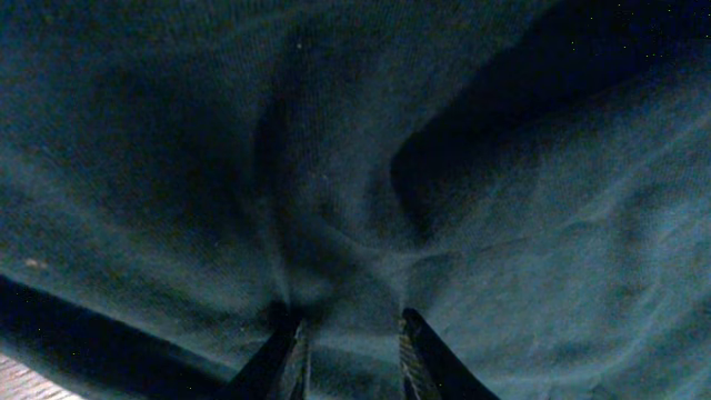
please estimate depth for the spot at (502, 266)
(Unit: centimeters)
10.5 cm
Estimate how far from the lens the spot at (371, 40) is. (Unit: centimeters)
7.1 cm
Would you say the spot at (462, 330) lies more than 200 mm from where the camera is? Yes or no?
No
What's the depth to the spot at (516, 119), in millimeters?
87 mm
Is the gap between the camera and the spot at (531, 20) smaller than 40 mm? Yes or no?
No
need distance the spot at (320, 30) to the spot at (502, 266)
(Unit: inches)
3.2 in
